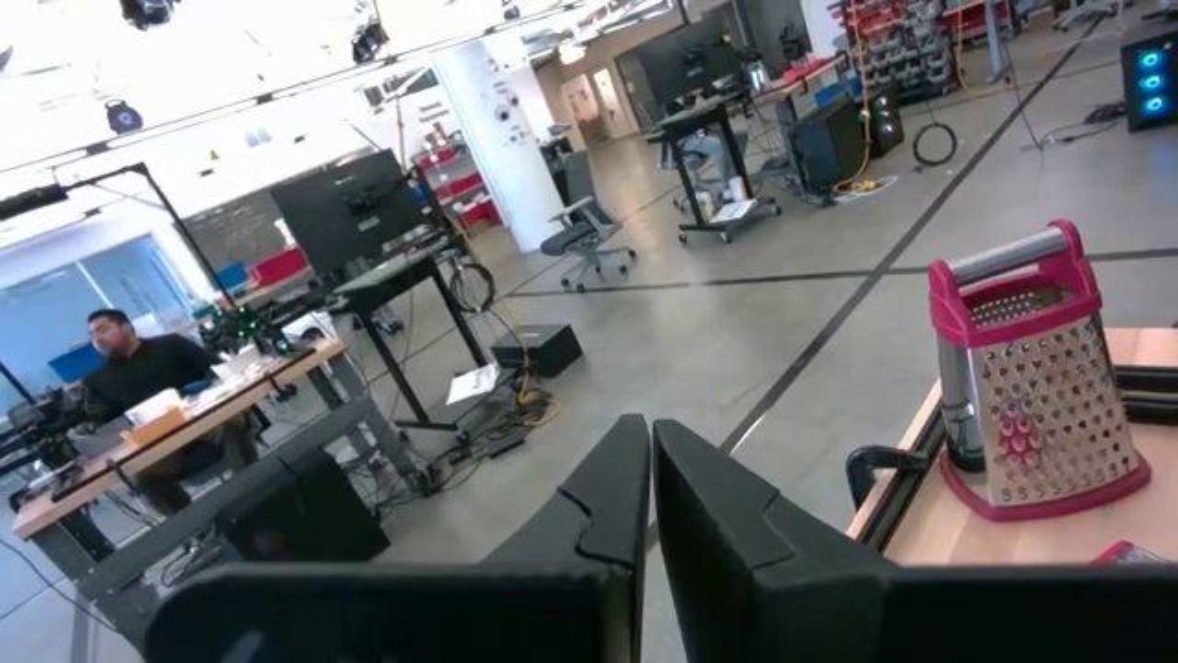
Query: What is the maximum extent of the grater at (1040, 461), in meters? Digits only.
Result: 0.245
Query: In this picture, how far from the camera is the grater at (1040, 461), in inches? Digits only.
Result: 20.4
